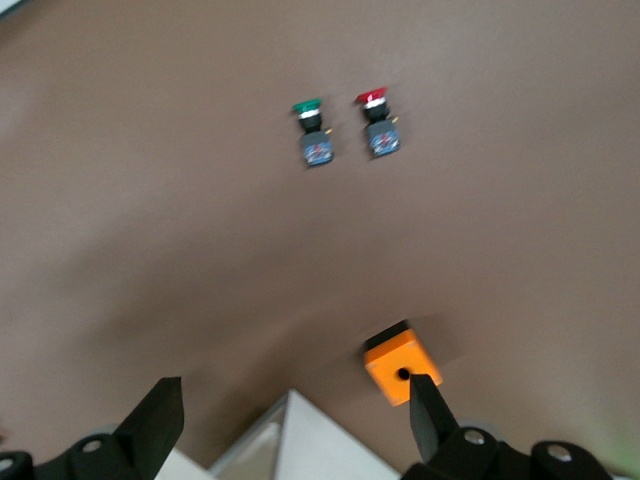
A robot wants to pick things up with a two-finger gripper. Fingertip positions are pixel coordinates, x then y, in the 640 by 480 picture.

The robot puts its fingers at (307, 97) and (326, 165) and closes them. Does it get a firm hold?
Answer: Yes

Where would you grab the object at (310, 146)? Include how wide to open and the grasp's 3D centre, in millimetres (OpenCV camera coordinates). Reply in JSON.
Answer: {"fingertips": [[293, 138], [337, 127]], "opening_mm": 58, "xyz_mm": [-9, -141, 501]}

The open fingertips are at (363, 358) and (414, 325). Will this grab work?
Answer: Yes

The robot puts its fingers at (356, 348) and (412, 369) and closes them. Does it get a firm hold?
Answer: Yes

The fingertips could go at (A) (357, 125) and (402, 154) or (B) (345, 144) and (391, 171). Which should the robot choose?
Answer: A

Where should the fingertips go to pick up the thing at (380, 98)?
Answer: [[357, 129], [402, 115]]

